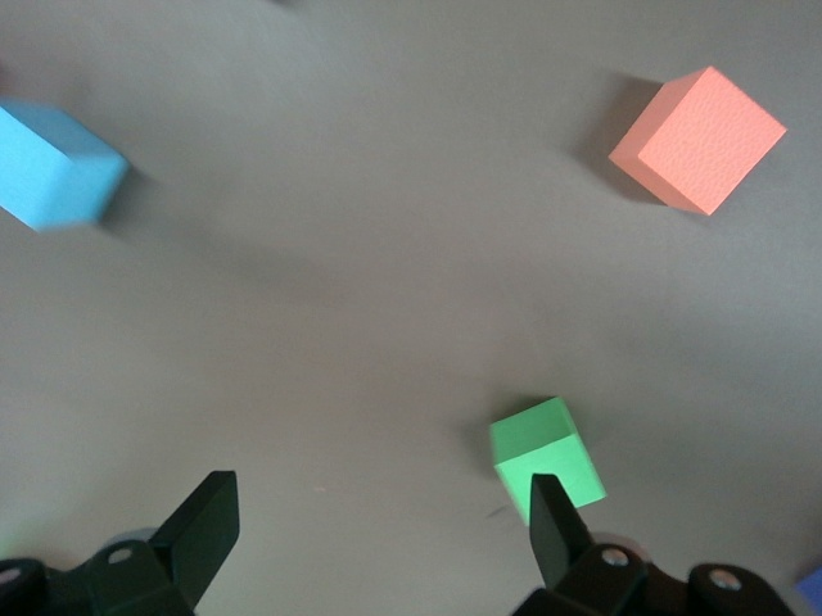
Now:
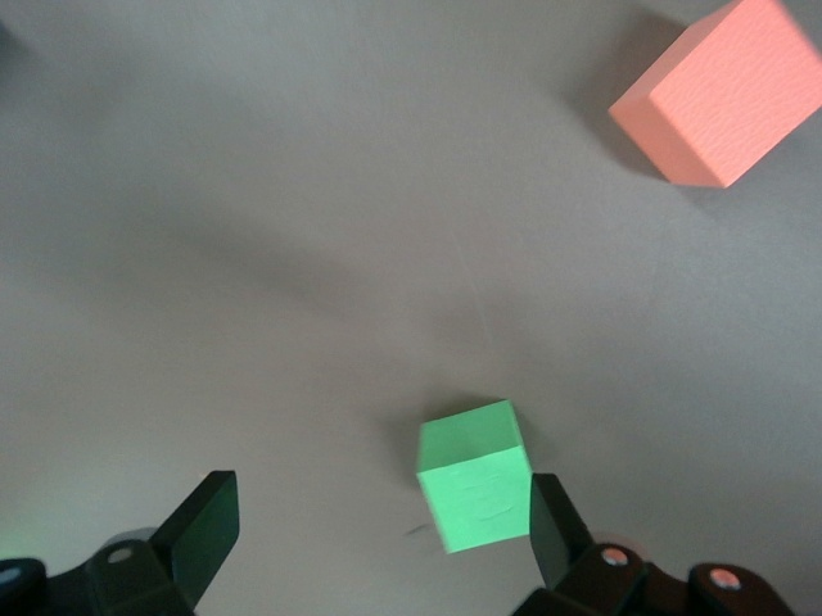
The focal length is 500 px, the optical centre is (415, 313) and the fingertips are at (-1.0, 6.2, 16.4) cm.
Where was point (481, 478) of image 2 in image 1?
[547, 463]
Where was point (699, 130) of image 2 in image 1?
[680, 176]
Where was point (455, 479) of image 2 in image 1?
[525, 466]
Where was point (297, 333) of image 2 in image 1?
[377, 361]
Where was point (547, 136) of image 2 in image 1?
[561, 183]
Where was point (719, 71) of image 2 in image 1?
[690, 131]
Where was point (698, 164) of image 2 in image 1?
[684, 199]
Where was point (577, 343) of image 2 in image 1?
[610, 343]
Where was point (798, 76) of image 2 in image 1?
[750, 127]
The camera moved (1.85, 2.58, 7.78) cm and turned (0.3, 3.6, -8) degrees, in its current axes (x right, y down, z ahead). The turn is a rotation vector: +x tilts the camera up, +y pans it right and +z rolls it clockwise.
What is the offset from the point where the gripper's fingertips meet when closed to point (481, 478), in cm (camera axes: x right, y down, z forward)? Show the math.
Match in image 1: (547, 463)
Lens distortion: small
Without the rotation = (547, 463) rotated by (-0.3, -3.6, 8) degrees = (492, 478)
Parallax in x = 492 - 481 = 11 px
Pixels from centre = 492 - 415 = 77 px
Depth = (focal length * move right - pixels from centre * move ahead) / parallax = (500 * 1.85 - 77 * 7.78) / 11 = (925 - 599.06) / 11 = 325.94 / 11 = 29.6 cm
Right of the camera = (x - centre x) * depth / focal length = (481 - 415) * 29.6 / 500 = 3.9 cm
Down from the camera = (y - centre y) * depth / focal length = (478 - 313) * 29.6 / 500 = 9.8 cm
From the fingertips = (right, down, depth) - fingertips = (3.9, 9.8, 29.6) - (-1.0, 6.2, 16.4) = (4.9, 3.6, 13.2) cm
Is that point where the fingertips would close? no
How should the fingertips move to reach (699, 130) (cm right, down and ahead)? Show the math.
Match in image 1: (680, 176)
Lens distortion: small
Without the rotation = (680, 176) rotated by (-0.3, -3.6, 8) degrees = (656, 218)
Parallax in y = 218 - 130 = 88 px
Pixels from centre = 218 - 313 = -95 px
Depth = (focal length * move down - pixels from centre * move ahead) / parallax = (500 * 2.58 - (-95) * 7.78) / 88 = (1290 - (-739.1)) / 88 = 2029.1 / 88 = 23.1 cm
Right of the camera ~ 13.3 cm
Down from the camera ~ -8.6 cm
From the fingertips = (right, down, depth) - fingertips = (13.3, -8.6, 23.1) - (-1.0, 6.2, 16.4) = (14.3, -14.8, 6.7) cm
Is that point where the fingertips would close? no
